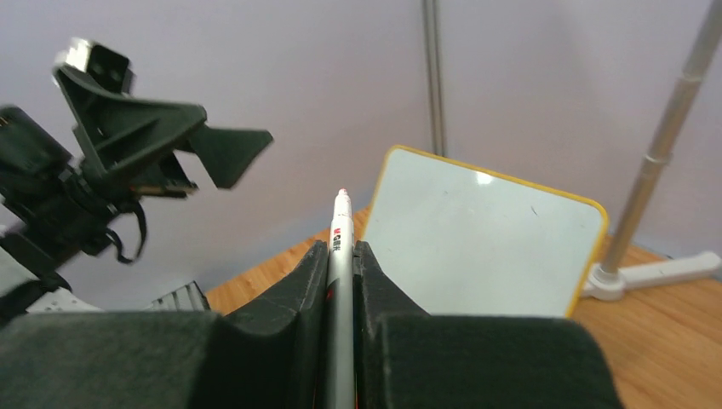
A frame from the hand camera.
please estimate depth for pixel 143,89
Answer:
Estimated at 62.6cm.
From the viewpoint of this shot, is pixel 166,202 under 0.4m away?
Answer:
no
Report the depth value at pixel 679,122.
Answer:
41.0cm, roughly.
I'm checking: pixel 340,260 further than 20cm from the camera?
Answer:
no
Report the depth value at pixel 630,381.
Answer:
I'd say 48.2cm.
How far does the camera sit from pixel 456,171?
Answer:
About 54.4cm.
